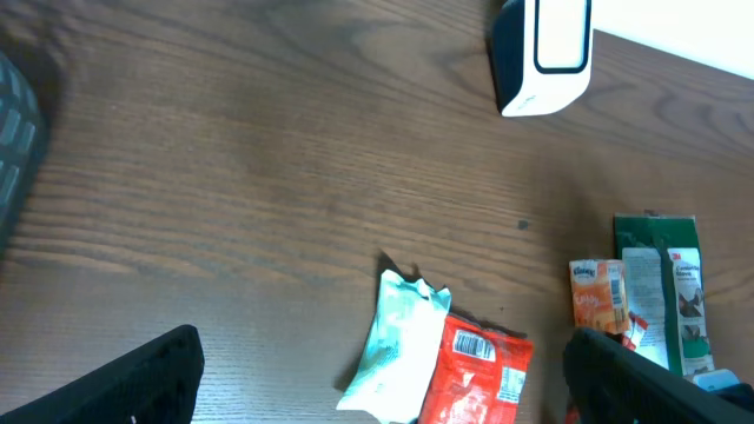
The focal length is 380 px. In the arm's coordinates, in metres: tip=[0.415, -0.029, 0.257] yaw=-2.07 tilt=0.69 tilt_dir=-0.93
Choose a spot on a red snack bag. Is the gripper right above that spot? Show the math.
Red snack bag: pixel (485, 357)
Spot straight below the gripper: (281, 293)
Gap right in the image ≈ 0.190 m
Gap up in the image ≈ -0.059 m
Image right, in the arm's axes = (cos(yaw), sin(yaw)) = (cos(-2.07), sin(-2.07)) = (-0.479, -0.878)
Image up, in the arm's axes = (-sin(yaw), cos(yaw)) = (0.878, -0.479)
Move = gap right * image right + gap up * image up = 0.190 * (-0.479, -0.878) + (-0.059) * (0.878, -0.479) = (-0.143, -0.139) m
New position = tip + move = (0.415, -0.029) + (-0.143, -0.139) = (0.272, -0.168) m
Distance to move = sqrt((-0.143)^2 + (-0.139)^2) = 0.199 m
Lined up (within 0.02 m)? 0.199 >= 0.02, so no
